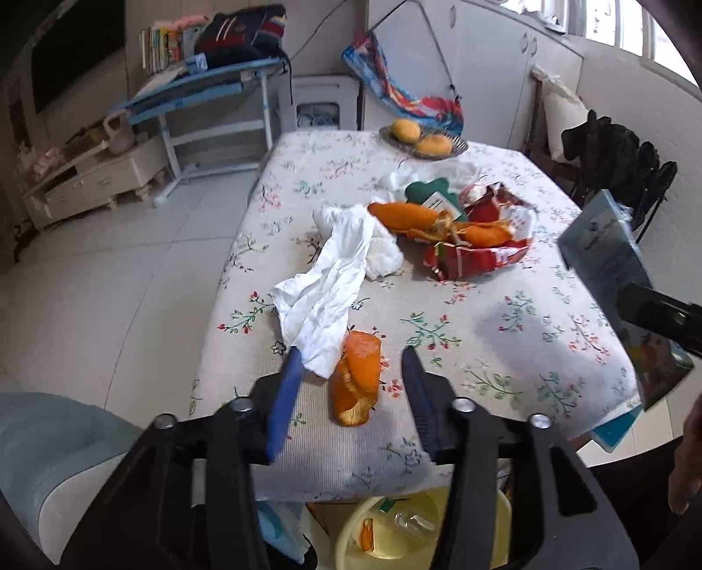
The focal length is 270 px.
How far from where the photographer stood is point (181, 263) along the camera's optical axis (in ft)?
2.712

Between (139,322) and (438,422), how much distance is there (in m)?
0.904

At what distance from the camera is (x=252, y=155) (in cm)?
135.6

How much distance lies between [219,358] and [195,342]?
59.7 cm

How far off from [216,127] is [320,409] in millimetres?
1440

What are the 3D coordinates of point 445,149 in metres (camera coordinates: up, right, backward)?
(0.206, 0.146, -0.359)

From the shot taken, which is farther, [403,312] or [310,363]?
[403,312]

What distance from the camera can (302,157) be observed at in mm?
355

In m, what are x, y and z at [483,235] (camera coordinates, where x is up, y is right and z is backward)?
(0.039, 0.107, -0.197)

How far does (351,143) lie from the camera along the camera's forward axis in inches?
15.62

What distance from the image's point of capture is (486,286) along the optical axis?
20.6 centimetres

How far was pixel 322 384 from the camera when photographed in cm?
14.8

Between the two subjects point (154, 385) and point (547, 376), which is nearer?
point (547, 376)

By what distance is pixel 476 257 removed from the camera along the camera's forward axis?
19.2 cm

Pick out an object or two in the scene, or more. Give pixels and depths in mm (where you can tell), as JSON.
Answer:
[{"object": "orange peel", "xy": [356, 377]}, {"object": "green packet", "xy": [428, 197], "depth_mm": 226}, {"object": "crumpled tissue", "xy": [386, 254], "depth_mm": 200}, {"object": "red snack wrapper", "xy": [482, 258], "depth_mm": 193}, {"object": "yellow bin", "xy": [346, 532]}, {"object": "carton", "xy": [605, 250]}]

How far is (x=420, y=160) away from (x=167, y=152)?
1422 millimetres

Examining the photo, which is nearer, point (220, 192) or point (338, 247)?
point (338, 247)

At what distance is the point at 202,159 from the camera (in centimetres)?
135.0
